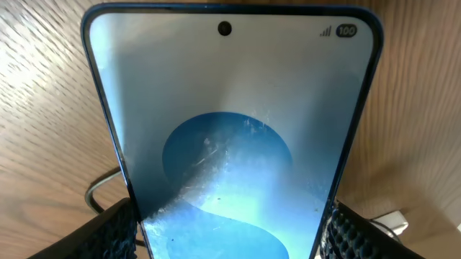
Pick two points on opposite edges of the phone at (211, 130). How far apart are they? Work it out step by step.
Actual size ≈ 7.4 cm
Opposite edges: (109, 130), (355, 130)
Size in the image = 355 - 109 = 246 px
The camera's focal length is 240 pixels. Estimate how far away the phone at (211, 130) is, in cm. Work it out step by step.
Distance from the camera = focal length · actual size / size in the image = 240 · 7.4 / 246 = 7.2 cm
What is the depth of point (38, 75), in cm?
12.9
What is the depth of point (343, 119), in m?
0.066
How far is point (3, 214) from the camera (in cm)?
20.9
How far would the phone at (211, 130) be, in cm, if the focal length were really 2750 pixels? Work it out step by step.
Distance from the camera = focal length · actual size / size in the image = 2750 · 7.4 / 246 = 82.7 cm
